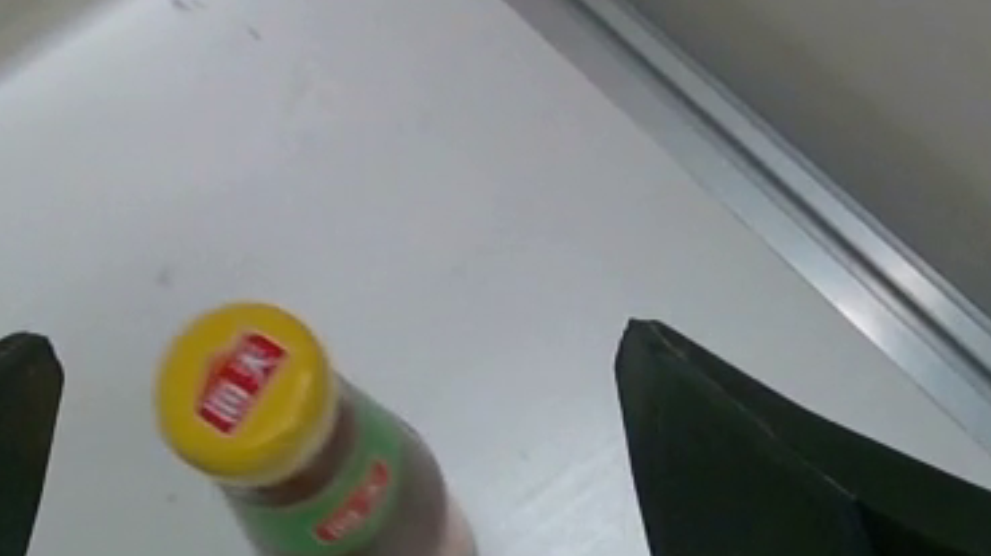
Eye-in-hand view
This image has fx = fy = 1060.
| fingertip approach distance the yellow-capped red sauce bottle located at [345, 508] | 0.6 inches |
